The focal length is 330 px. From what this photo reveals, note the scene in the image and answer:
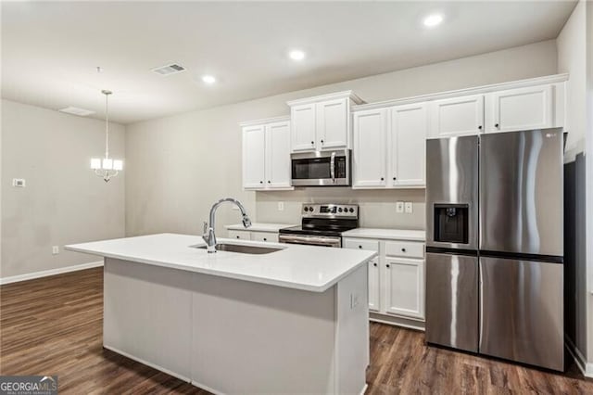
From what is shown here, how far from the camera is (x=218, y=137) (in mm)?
5074

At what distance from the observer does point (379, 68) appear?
357 centimetres

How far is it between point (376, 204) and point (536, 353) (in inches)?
75.4

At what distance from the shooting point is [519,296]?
2.42 metres

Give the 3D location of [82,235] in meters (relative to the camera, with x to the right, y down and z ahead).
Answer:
(-3.70, 0.66, 5.62)

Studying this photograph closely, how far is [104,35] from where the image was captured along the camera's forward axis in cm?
283

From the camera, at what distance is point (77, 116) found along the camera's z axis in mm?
5531

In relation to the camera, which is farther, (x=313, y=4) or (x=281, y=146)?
(x=281, y=146)

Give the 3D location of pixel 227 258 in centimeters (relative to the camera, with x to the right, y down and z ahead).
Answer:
(-44, 39, 207)

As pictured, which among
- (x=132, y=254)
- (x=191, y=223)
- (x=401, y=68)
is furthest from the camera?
(x=191, y=223)

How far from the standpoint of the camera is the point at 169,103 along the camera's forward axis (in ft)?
16.1

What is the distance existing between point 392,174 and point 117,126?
534cm

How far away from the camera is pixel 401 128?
3301mm

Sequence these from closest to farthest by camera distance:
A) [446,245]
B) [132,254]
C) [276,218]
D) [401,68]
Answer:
[132,254]
[446,245]
[401,68]
[276,218]

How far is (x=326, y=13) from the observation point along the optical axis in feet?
8.24

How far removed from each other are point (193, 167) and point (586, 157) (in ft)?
15.8

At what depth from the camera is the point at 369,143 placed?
137 inches

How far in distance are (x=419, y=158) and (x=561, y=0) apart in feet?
4.98

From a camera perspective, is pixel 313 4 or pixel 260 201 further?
pixel 260 201

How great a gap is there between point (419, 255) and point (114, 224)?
18.2 ft

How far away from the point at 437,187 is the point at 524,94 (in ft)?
3.58

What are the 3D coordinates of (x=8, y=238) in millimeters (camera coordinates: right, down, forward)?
(-4178, 599, 4742)

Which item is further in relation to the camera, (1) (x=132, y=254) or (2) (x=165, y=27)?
(2) (x=165, y=27)
